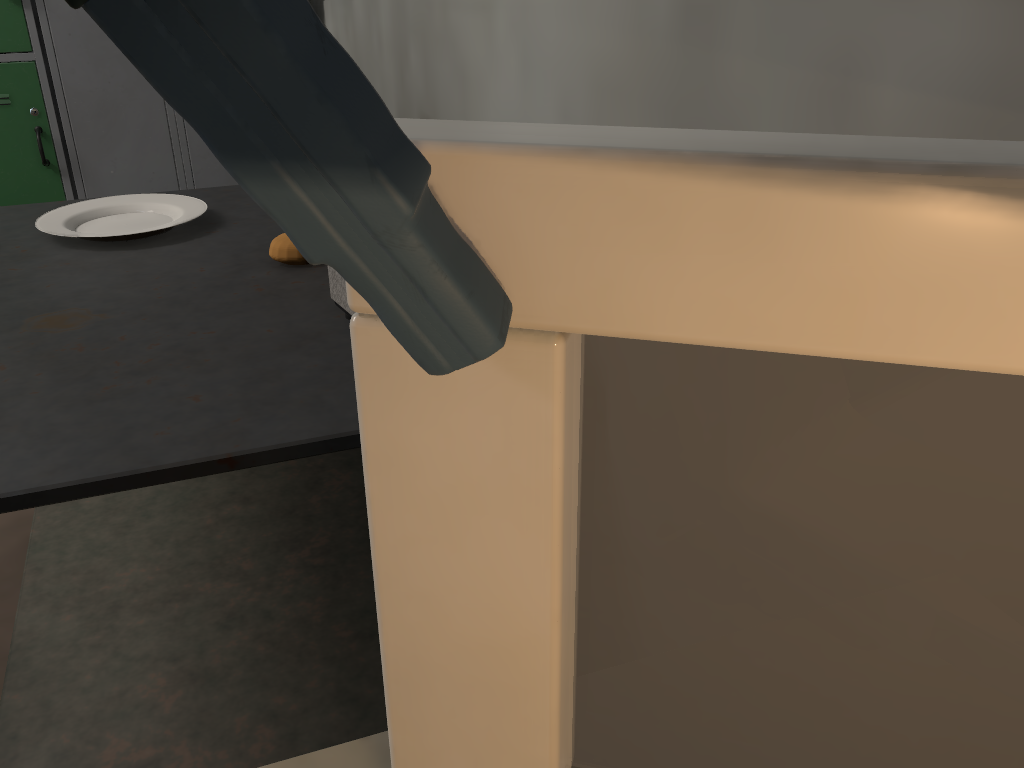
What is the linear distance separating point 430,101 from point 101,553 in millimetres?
885

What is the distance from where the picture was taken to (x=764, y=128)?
63.8 cm

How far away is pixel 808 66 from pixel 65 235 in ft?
3.99

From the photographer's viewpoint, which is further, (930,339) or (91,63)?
(91,63)

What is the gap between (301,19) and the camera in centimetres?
16.4

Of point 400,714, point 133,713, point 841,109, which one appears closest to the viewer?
point 400,714

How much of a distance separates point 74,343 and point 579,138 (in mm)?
1046

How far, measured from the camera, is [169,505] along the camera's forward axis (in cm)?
158.6

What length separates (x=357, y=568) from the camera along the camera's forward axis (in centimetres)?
142.0

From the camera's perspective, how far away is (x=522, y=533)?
0.780 feet

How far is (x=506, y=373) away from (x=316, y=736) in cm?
102.8

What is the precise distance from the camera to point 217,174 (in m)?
2.75

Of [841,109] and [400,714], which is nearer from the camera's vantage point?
[400,714]

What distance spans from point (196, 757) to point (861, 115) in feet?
3.29

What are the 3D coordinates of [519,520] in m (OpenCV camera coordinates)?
(0.002, 0.035, 0.236)

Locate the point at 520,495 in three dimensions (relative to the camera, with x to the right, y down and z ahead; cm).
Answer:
(0.2, 2.8, 23.3)

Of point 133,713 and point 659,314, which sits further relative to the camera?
point 133,713

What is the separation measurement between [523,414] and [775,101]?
0.48 meters

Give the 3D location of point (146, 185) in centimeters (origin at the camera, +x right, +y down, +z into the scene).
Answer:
(-107.4, -58.3, 269.0)

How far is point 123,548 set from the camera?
58.04 inches

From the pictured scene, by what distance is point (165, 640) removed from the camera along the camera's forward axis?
1278 mm

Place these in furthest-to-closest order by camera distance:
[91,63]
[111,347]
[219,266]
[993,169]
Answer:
1. [91,63]
2. [219,266]
3. [111,347]
4. [993,169]

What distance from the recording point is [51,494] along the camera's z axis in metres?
0.81
